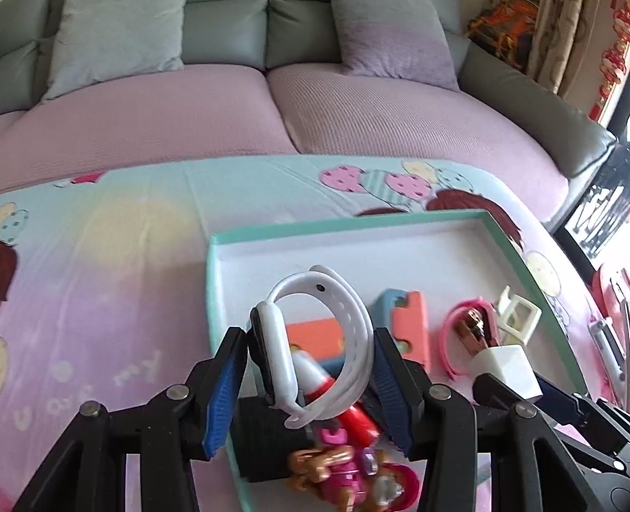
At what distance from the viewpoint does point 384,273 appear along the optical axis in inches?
10.42

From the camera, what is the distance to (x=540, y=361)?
0.721 ft

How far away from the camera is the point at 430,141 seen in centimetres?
50.3

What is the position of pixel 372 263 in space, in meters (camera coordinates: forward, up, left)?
(0.270, -0.007, -0.051)

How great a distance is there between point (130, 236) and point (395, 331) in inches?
9.85

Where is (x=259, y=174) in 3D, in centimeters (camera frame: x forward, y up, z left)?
(34.2, 9.5, 6.4)

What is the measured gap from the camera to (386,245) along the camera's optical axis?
28.6cm

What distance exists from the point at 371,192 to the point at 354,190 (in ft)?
0.07

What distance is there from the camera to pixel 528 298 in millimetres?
255

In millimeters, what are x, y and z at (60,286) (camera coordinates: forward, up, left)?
(203, -28, 230)

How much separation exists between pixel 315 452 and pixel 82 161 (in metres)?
0.47

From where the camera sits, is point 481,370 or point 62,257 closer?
point 481,370

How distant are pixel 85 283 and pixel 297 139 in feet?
1.29

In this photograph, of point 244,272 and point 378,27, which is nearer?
point 244,272

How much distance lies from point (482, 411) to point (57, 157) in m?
0.57

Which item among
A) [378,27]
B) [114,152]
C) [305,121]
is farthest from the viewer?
[378,27]

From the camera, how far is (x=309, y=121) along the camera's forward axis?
0.51 meters

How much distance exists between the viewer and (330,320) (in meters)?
0.21

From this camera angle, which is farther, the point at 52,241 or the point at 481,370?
the point at 52,241

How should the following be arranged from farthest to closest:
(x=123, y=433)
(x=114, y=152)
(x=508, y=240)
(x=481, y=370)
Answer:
(x=114, y=152), (x=508, y=240), (x=481, y=370), (x=123, y=433)

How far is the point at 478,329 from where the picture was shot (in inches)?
8.57

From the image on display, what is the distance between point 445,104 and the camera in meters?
0.65

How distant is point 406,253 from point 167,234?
22.8 centimetres
